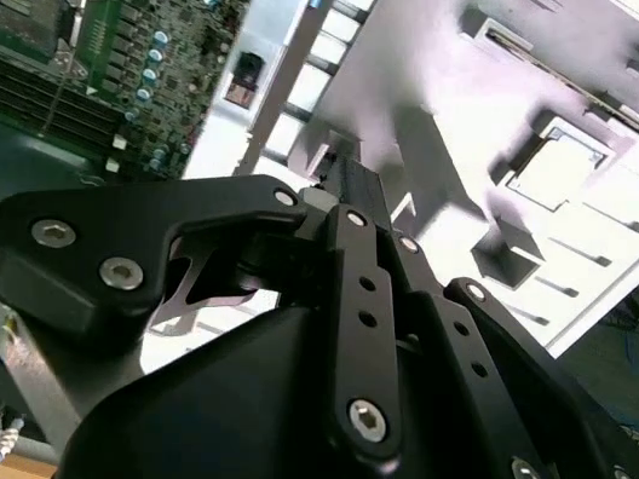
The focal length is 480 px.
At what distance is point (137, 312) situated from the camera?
0.230ft

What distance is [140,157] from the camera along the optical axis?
35.3 cm

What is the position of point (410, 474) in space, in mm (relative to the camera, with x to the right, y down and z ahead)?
(13, 33, 68)

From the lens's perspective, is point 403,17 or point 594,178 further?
point 594,178

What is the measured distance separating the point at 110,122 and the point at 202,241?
284 millimetres

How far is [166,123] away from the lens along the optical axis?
0.34 metres

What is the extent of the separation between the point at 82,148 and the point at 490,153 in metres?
0.30

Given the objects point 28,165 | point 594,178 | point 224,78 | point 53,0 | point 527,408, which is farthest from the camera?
point 594,178

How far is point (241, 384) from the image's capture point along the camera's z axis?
0.228ft

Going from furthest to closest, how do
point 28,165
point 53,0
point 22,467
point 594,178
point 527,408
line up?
point 22,467 → point 594,178 → point 28,165 → point 53,0 → point 527,408

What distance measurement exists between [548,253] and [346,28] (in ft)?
0.84

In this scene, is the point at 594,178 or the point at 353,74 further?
the point at 594,178

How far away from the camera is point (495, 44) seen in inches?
11.41

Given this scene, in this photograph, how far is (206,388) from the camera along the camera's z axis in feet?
0.22

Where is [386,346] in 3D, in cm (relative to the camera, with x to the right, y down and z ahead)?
(1.1, 1.8, 8.1)

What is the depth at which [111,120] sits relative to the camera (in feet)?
1.10

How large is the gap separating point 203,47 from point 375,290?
26.4 centimetres

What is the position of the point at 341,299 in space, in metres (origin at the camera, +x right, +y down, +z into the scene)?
(0.004, 0.011, 0.086)

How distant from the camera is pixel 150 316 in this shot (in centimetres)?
7.3

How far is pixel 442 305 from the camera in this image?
0.332ft

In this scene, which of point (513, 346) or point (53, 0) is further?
point (53, 0)
